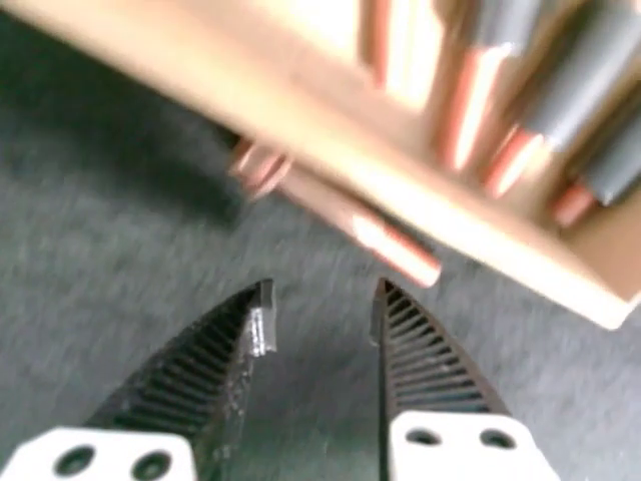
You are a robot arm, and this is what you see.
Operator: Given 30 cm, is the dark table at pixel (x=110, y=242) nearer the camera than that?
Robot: yes
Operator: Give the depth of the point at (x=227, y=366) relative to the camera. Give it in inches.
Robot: ~3.9 in
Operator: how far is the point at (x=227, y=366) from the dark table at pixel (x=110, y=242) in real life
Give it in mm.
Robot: ~56 mm
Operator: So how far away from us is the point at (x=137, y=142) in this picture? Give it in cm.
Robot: ~11.9 cm
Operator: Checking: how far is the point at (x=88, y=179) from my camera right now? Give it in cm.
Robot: ~12.2 cm
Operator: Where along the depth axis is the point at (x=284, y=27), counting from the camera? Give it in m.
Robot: ~0.108 m
